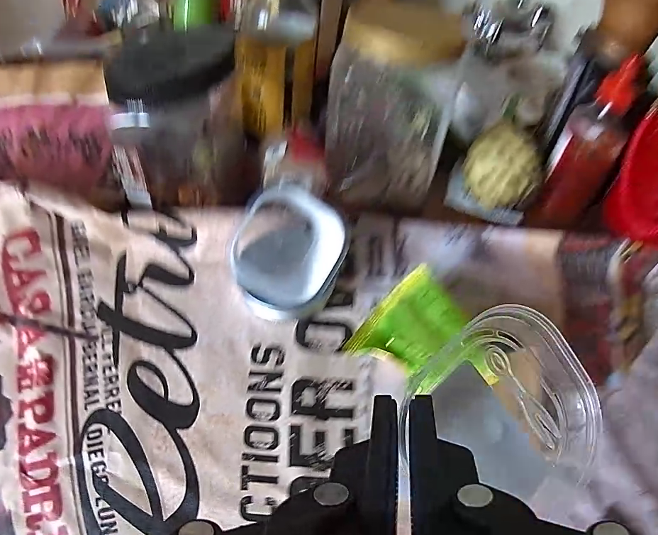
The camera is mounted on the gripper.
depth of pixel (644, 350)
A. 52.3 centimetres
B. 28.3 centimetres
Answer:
B.
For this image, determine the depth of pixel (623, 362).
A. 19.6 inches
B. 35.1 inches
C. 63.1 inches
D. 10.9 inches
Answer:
D.
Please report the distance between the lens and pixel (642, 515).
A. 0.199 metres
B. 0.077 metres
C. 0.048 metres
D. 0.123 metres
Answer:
A.
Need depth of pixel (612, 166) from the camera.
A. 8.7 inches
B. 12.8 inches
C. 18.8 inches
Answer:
B.
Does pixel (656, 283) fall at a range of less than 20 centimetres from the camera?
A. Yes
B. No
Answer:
B.
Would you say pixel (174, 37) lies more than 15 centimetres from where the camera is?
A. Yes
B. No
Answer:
A.
